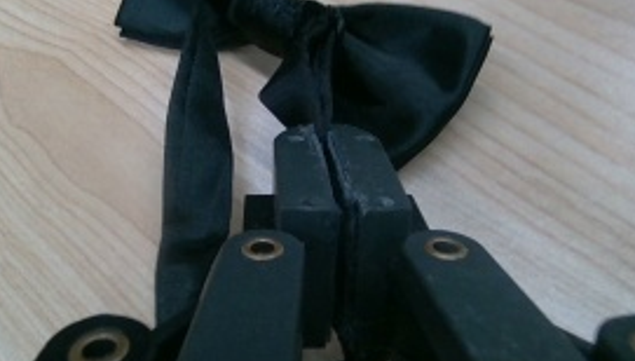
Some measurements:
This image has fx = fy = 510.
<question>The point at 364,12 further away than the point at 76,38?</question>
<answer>No.</answer>
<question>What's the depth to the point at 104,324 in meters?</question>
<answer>0.059</answer>
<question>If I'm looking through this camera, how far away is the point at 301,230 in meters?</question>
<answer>0.078</answer>
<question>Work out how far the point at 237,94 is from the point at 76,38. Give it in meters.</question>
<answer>0.058</answer>
